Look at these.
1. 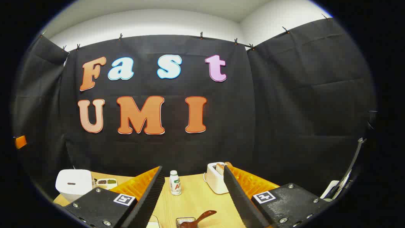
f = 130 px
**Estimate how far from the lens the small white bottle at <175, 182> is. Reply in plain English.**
The small white bottle at <175, 182> sits about 57.4 cm away.

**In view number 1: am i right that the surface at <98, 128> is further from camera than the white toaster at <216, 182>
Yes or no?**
Yes

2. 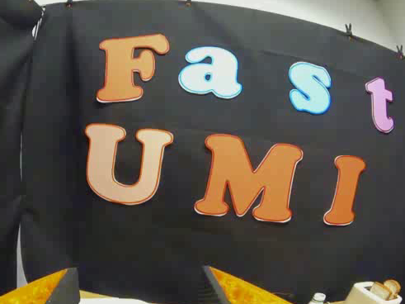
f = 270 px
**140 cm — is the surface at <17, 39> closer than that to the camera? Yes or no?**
Yes

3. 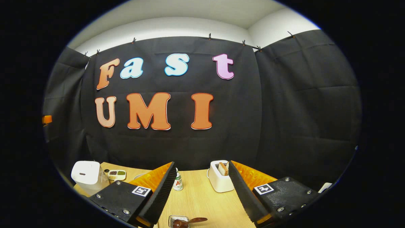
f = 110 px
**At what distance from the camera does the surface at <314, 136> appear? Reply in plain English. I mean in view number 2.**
I'd say 95.5 cm.

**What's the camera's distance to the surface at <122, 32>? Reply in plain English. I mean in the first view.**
Its depth is about 77.6 cm.

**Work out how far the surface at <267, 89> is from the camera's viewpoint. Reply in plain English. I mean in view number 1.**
Depth: 97.2 cm.

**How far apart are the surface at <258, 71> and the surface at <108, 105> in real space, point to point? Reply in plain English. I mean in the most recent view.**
Around 146.4 cm.

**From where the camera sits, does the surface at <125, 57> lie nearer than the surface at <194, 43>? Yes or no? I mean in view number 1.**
Yes

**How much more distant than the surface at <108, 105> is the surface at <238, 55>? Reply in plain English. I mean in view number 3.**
It's 24.2 cm deeper.

